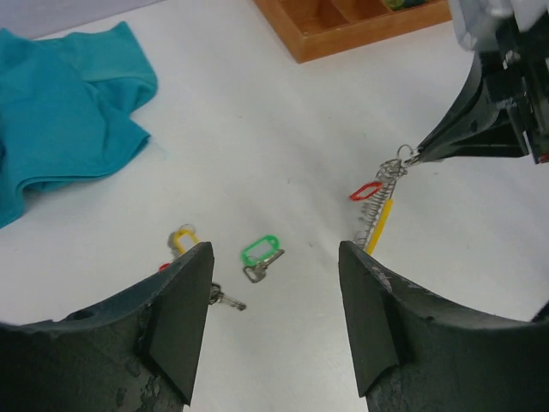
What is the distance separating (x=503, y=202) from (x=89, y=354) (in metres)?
0.534

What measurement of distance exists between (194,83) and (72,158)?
0.654 feet

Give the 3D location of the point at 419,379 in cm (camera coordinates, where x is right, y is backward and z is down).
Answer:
(2.8, -6.5, 3.4)

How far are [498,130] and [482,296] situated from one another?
245 millimetres

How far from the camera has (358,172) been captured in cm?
45.2

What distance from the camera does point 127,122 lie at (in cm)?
42.1

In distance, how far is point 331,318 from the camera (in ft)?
1.196

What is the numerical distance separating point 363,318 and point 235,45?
1.699ft

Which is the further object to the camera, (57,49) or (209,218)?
(57,49)

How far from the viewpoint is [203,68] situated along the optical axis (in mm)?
498

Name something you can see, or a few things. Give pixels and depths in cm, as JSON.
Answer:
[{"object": "yellow-tagged key", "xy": [178, 236], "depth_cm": 37.9}, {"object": "worktop", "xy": [257, 128], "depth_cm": 46.2}, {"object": "green-tagged key", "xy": [261, 254], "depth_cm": 38.5}]

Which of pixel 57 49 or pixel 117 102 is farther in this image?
pixel 57 49

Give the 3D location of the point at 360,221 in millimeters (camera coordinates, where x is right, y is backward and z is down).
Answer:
(101, -420, 21)

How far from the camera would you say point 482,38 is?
0.150 meters

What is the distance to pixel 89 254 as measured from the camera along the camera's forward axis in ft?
1.184

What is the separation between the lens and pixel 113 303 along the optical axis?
0.273 ft

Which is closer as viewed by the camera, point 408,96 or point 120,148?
point 120,148

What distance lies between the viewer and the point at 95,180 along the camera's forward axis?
15.67 inches
